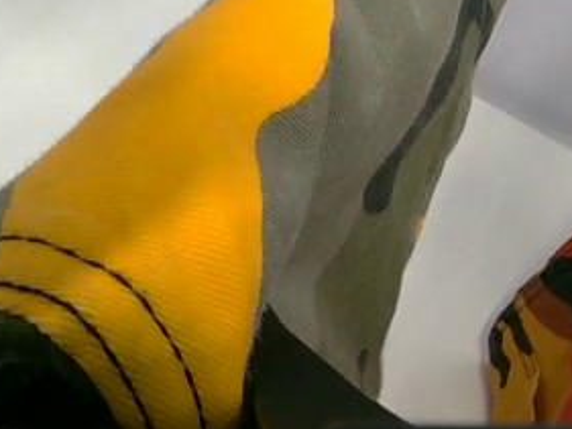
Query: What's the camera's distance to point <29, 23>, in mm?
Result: Somewhere near 583 mm.
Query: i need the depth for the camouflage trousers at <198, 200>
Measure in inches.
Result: I'd say 3.7 in.
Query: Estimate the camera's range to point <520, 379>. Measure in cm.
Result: Its depth is about 43.6 cm.
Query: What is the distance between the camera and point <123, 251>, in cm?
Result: Estimated at 8.2 cm.
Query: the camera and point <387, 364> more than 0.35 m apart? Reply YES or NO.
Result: YES
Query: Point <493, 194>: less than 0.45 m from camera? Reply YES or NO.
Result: NO
